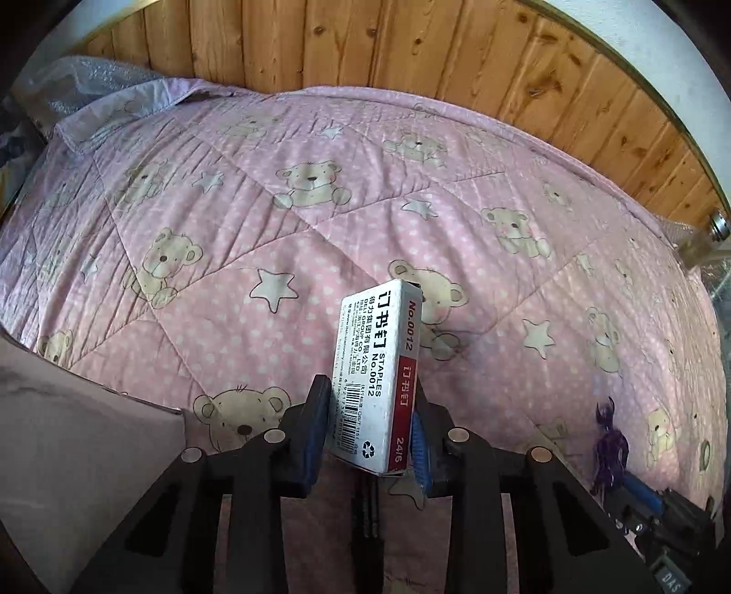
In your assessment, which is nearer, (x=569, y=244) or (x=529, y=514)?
(x=529, y=514)

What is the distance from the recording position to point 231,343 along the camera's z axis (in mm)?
140

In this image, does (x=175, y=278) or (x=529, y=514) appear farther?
(x=175, y=278)

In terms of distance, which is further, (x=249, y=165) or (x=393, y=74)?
(x=393, y=74)

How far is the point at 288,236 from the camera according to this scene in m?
0.177

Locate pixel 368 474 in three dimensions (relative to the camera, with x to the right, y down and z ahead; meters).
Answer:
(0.001, 0.075, 0.112)

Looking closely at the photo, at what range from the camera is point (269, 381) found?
0.134 metres

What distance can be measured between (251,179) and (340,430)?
0.654ft

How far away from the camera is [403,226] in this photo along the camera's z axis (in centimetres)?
19.3

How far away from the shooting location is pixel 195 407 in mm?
122

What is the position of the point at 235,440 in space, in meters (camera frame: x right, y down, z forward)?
(-0.064, 0.065, 0.118)

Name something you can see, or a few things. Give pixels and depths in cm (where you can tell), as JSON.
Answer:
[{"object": "black marker", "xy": [368, 517], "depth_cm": 10.1}, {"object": "pink bear quilt", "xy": [283, 229], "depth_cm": 17.9}, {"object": "glass bottle", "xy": [704, 238]}]

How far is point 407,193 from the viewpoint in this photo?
21.1 cm

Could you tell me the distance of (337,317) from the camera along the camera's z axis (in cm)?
15.5

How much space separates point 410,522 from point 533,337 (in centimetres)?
13.8

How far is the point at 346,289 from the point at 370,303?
0.057 m

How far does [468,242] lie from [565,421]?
14.7cm

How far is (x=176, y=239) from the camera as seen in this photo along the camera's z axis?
166 mm
